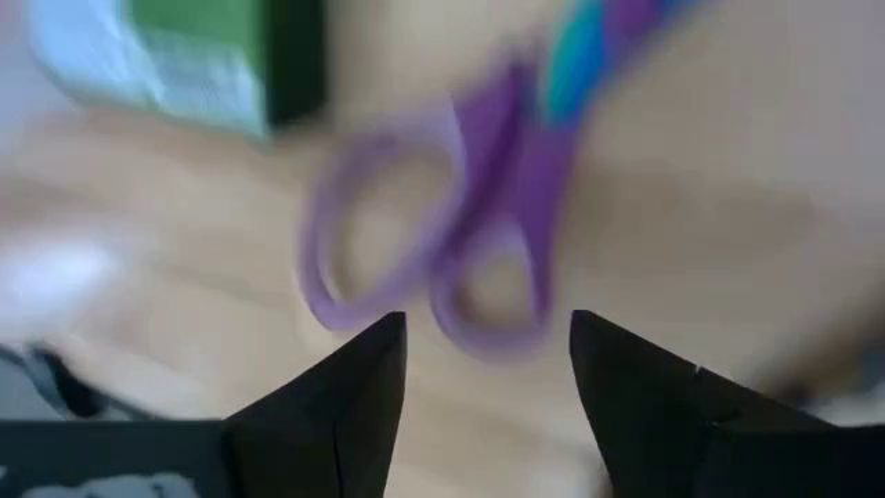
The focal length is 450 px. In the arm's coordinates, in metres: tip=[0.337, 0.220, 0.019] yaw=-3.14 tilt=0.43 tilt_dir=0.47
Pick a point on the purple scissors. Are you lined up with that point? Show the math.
Purple scissors: at (457, 220)
Going straight down, the gripper lands at: (512, 277)
Error right in the picture ≈ -0.015 m
Error up in the picture ≈ 0.019 m
Picture right, in the arm's axes = (cos(yaw), sin(yaw)) = (cos(-3.14), sin(-3.14)) = (-1.000, -0.002)
Picture up, in the arm's axes = (-sin(yaw), cos(yaw)) = (0.002, -1.000)
Move = error right × picture right + error up × picture up = -0.015 × (-1.000, -0.002) + 0.019 × (0.002, -1.000) = (0.015, -0.019) m
Target = tip + move = (0.337, 0.220) + (0.015, -0.019) = (0.352, 0.201) m
Distance to move = √(0.015² + (-0.019)²) = 0.024 m
Lined up (within 0.02 m)? 0.024 ≥ 0.02, so no
